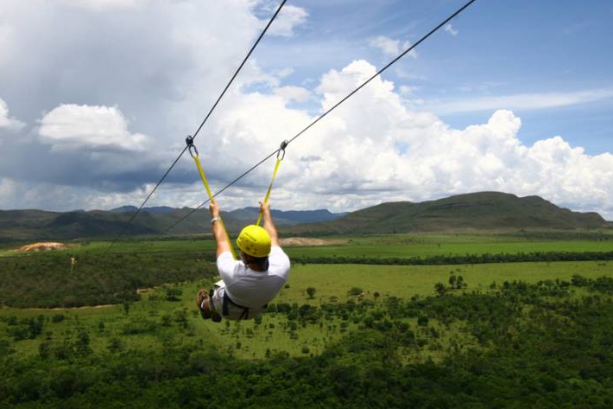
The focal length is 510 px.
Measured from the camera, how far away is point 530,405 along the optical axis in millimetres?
34457

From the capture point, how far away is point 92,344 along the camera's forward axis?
48.1 metres

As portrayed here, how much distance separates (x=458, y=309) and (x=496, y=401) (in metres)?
22.6

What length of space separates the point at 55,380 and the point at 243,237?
39.2m

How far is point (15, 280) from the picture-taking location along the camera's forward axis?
7424 centimetres

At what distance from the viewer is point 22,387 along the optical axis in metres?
36.6

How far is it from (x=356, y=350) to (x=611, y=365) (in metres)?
20.6

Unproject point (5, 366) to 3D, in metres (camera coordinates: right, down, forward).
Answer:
(-24.60, 13.22, 41.20)

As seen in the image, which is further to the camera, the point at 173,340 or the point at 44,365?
the point at 173,340

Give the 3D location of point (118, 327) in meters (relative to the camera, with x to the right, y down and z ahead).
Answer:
(-19.94, 13.04, 53.71)

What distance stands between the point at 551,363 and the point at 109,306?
51.6m

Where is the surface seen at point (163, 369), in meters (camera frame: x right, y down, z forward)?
(-11.46, 13.24, 40.67)

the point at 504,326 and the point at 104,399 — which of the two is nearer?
the point at 104,399

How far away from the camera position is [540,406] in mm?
34251

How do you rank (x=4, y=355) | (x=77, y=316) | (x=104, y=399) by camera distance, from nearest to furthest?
(x=104, y=399)
(x=4, y=355)
(x=77, y=316)

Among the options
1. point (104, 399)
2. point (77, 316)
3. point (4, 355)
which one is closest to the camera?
point (104, 399)

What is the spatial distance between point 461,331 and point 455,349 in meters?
5.77

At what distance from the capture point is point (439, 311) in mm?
56254

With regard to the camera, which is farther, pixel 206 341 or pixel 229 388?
pixel 206 341

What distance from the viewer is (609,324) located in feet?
166

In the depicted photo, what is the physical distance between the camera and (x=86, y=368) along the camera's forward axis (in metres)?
40.6

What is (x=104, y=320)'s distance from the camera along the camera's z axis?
5733 cm

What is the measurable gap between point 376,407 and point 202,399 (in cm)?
1211
